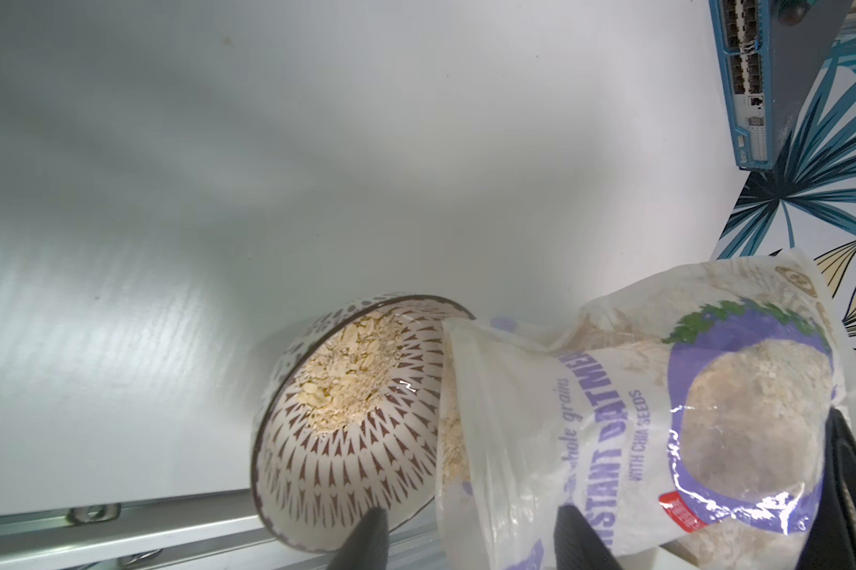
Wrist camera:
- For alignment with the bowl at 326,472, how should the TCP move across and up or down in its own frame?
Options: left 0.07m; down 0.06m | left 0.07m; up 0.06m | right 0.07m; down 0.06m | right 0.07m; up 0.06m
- left 0.07m; down 0.06m
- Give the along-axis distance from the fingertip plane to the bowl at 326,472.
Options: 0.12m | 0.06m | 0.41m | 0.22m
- 0.06m
